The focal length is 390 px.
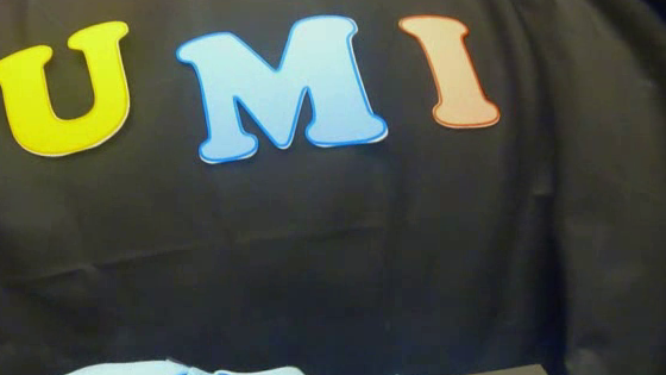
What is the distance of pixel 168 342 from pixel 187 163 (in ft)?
1.457

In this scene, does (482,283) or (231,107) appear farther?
(482,283)

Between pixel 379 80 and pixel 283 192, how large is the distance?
0.319 meters

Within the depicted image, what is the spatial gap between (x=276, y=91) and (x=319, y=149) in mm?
147

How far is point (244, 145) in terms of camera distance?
28.41 inches

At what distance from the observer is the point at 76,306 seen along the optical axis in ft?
2.154

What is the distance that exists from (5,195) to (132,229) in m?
0.300

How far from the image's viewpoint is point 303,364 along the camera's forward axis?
0.775 meters

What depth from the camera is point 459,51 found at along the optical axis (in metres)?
0.763

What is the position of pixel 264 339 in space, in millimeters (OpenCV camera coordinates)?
(-136, 366, 754)

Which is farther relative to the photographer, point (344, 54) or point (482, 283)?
point (482, 283)

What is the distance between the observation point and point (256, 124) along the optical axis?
72.0 centimetres

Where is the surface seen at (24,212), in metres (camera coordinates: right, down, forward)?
(-0.616, 0.019, 0.618)

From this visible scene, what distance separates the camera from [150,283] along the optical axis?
2.305ft

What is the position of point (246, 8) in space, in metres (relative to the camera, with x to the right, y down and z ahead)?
(-0.128, -0.421, 0.699)

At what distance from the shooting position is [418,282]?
78.2 centimetres

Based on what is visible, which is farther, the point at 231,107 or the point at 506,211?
the point at 506,211

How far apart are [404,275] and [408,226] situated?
0.114 m

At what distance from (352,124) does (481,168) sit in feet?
0.926

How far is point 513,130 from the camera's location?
787 mm

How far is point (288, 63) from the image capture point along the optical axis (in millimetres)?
713
